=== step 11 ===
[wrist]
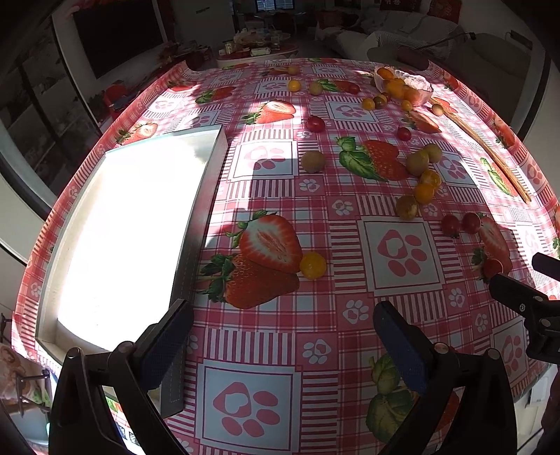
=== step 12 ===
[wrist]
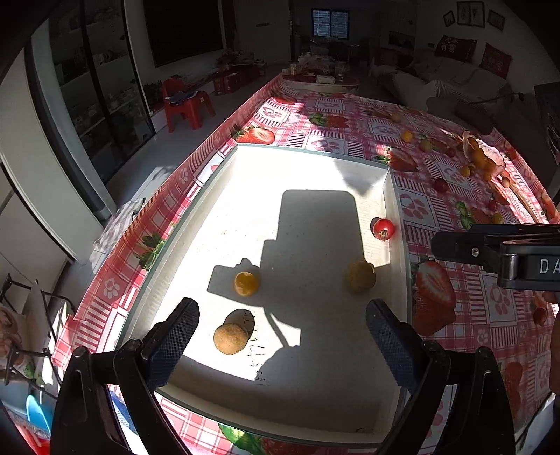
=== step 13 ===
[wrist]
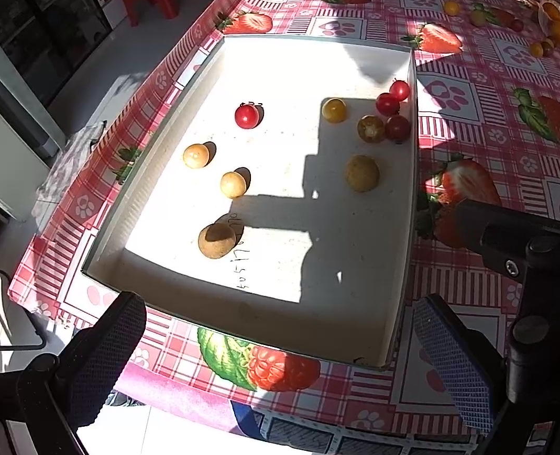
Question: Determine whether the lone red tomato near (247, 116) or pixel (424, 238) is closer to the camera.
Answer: Pixel (424, 238)

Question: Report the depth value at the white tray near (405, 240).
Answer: Approx. 0.188 metres

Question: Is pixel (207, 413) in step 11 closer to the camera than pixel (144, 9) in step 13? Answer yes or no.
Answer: Yes

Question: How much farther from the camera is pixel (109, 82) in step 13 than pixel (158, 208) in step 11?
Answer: 1.180 metres

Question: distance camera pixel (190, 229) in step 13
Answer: Approx. 0.237 metres

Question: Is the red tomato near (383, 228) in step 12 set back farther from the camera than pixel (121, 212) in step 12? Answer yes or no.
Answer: No

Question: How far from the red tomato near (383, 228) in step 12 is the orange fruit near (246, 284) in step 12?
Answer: Approx. 0.137 metres

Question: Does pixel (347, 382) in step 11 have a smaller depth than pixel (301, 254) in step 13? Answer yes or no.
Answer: Yes

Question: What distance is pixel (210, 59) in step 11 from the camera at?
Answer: Approx. 2.674 metres

